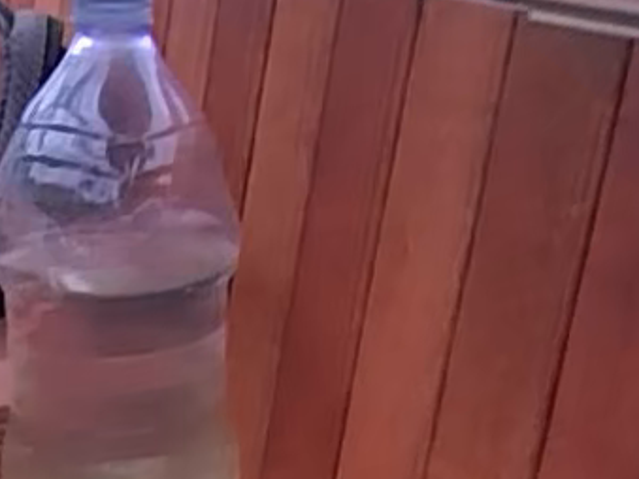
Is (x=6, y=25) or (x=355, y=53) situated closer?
(x=355, y=53)

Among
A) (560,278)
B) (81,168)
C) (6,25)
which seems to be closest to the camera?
(560,278)

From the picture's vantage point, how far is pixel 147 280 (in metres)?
0.576

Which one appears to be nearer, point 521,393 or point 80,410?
point 521,393

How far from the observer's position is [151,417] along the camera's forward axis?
59.7 centimetres

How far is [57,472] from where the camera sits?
617 mm

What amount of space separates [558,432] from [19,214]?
0.299 meters

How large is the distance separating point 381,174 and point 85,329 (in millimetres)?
167

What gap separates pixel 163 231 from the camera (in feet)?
1.889

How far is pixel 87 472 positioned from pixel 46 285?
10.1cm

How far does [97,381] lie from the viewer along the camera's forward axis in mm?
593

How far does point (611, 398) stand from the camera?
0.449 meters

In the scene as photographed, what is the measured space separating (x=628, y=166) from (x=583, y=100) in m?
0.034

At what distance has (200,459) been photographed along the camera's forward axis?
24.00 inches

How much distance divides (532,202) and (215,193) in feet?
0.726

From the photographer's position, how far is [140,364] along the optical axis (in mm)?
588

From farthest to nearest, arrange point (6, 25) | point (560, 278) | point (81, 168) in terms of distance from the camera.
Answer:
point (6, 25)
point (81, 168)
point (560, 278)

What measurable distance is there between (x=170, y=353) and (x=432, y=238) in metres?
0.144

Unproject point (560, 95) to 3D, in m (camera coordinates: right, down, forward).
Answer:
(0.096, -0.058, 0.471)

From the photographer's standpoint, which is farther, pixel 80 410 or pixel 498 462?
pixel 80 410

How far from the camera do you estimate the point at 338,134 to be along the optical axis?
0.622m

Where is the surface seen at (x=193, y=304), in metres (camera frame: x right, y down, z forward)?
(-0.064, 0.033, 0.594)

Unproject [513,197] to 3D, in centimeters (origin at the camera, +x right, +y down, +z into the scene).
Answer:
(8.3, -1.8, 50.6)
